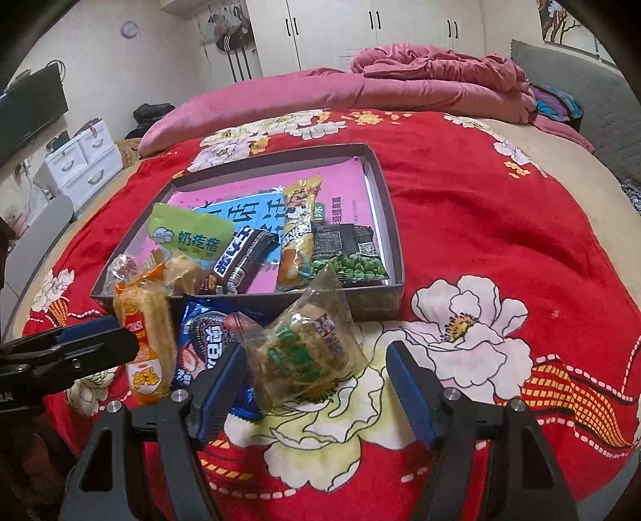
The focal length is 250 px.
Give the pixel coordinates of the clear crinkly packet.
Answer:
(305,353)

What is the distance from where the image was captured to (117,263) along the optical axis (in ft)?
0.648

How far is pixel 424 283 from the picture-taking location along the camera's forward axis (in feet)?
0.541

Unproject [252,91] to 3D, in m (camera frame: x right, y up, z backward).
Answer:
(-0.189, 0.549, -0.541)

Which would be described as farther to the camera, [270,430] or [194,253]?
[194,253]

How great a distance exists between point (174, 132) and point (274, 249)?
0.710 metres

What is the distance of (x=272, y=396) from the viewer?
0.410 feet

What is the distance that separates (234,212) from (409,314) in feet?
0.703

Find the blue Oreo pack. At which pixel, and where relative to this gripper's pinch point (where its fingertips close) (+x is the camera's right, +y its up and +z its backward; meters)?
(200, 341), offset (-0.074, -0.002, -0.010)

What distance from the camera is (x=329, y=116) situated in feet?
1.379

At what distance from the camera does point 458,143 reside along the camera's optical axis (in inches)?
11.65

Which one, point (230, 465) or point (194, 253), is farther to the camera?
point (194, 253)

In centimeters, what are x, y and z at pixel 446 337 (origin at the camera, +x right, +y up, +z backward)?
(7.9, -3.5, -13.5)

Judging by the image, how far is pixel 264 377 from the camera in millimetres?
122

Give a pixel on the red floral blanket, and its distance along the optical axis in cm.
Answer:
(501, 241), 18.9 cm

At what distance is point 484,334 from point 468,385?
35mm

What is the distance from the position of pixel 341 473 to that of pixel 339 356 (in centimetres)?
6.6

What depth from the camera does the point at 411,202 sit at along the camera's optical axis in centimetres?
22.6

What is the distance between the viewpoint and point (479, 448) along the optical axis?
8.6 centimetres

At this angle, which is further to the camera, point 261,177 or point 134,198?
point 134,198
